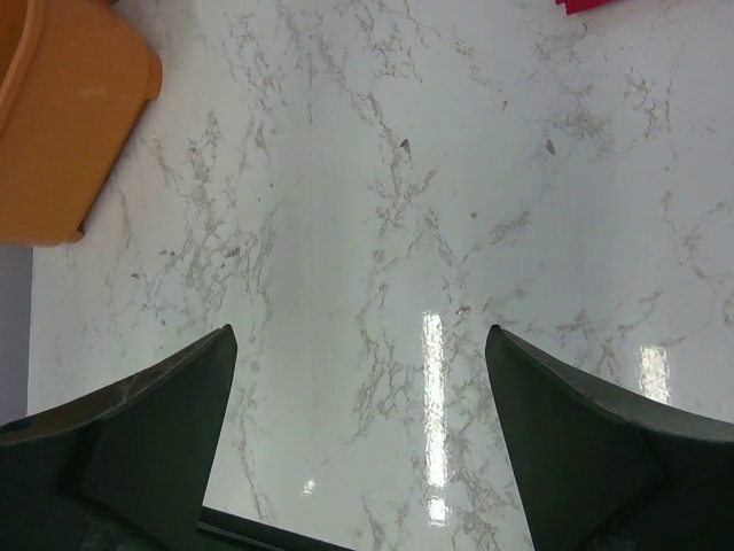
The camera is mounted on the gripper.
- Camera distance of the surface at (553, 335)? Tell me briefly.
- Maybe 351 millimeters.
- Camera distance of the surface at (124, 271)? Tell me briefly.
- Maybe 628 millimeters.
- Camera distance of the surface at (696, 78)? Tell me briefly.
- Maybe 314 millimeters.
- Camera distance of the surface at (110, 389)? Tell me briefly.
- Maybe 93 millimeters.
